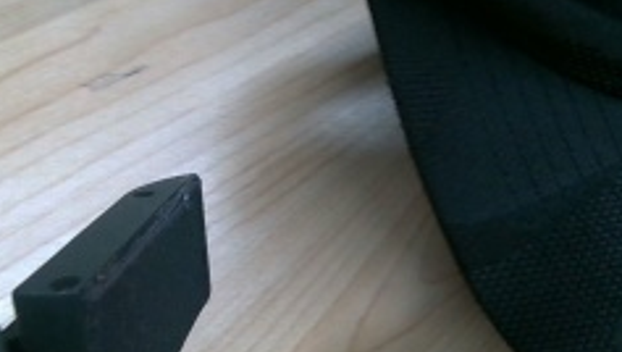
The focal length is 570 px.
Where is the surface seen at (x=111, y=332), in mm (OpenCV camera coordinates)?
(-23, 18, 69)

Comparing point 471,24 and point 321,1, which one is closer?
point 471,24

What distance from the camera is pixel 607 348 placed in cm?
12.5

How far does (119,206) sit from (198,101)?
101 millimetres

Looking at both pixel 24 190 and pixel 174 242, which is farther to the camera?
pixel 24 190

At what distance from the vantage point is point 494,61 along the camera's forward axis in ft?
0.444

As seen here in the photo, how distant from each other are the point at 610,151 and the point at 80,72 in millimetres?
153

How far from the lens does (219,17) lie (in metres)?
0.205

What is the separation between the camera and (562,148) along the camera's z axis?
0.430 feet

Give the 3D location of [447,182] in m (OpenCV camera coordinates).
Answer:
(0.033, 0.002, 0.134)

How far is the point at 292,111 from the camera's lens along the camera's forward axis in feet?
0.619

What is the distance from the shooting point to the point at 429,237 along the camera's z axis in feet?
0.567

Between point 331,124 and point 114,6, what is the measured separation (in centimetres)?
8.4

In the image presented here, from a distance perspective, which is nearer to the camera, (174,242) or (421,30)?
(174,242)

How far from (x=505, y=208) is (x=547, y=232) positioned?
0.037 feet

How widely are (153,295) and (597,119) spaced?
10.9cm

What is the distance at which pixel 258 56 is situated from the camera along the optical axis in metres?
0.198

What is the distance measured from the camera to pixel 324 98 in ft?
0.636

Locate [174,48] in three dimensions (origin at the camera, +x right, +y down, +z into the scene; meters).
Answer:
(-0.044, -0.042, 0.194)

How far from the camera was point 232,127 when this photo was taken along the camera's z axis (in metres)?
0.181

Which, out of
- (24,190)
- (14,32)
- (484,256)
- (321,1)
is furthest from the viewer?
(321,1)

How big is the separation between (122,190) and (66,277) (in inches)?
3.92

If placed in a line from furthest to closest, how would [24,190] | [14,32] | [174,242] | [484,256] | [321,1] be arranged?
[321,1] > [14,32] > [24,190] > [484,256] > [174,242]
